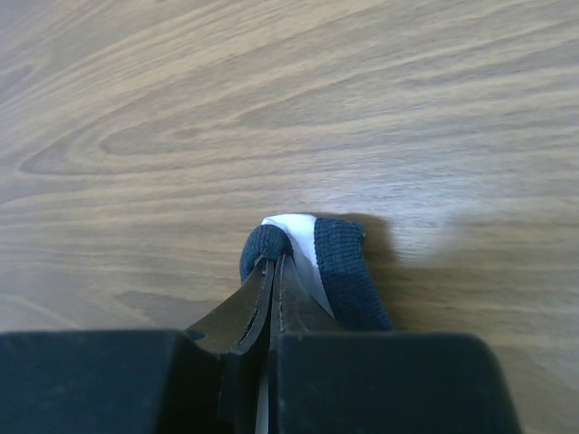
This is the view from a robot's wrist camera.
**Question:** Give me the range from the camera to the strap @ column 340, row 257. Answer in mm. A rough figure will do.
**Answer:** 130 mm

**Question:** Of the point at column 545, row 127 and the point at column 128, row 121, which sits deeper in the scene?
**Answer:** the point at column 128, row 121

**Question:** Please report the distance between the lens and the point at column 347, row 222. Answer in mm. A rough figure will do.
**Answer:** 134 mm

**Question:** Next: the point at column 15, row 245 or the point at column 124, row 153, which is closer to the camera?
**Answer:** the point at column 124, row 153

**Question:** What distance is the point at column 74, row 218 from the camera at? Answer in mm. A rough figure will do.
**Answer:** 254 mm

